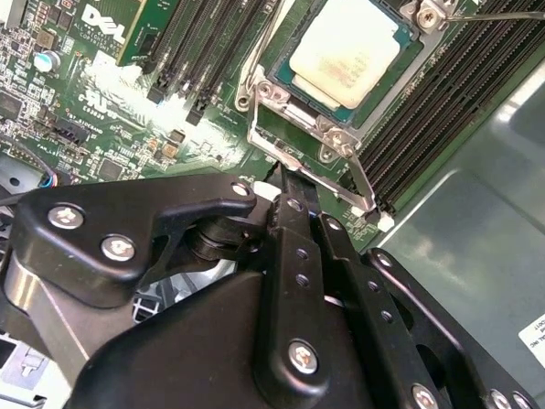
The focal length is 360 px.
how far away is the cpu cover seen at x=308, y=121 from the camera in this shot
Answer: 0.191 m.
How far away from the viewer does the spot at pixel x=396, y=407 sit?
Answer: 0.064 m.
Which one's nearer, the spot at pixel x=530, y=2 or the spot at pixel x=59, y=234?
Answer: The spot at pixel x=59, y=234.
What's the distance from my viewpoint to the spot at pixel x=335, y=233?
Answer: 0.126 m.
